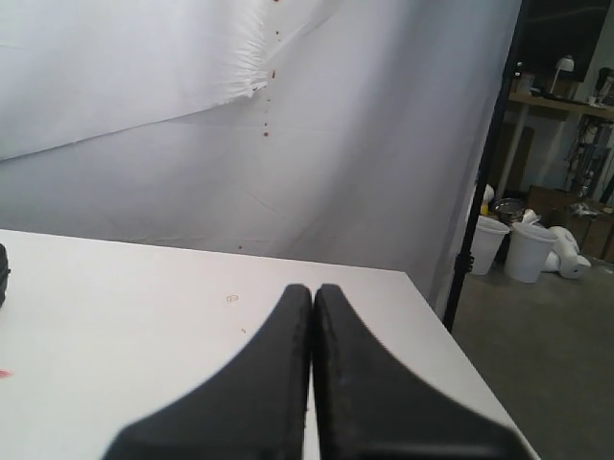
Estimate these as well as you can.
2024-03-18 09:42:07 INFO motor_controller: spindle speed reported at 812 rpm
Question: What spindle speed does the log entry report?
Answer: 812 rpm

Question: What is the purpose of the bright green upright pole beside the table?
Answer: The upright pole beside the table is black, not green, and it appears to stand at the edge of the backdrop.

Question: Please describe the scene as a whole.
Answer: A white table surface stands before a pale, slightly creased sheet that serves as a backdrop, and the dark fingers of a gripper extend into view from below. To the right, past a black upright pole, white bucket-like containers and other items stand near a wooden structure. A dark object and a small red mark are partly visible at the left edge.

Question: how much deeper in the frame is pixel (559, 218) than the black stand pole at (480, 192)
Answer: roughly 2.520 metres

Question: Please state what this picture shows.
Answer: The picture shows a mostly bare white tabletop in front of a pale hanging sheet, with dark gripper fingers at the bottom edge and a cluttered area beyond a black pole on the right.

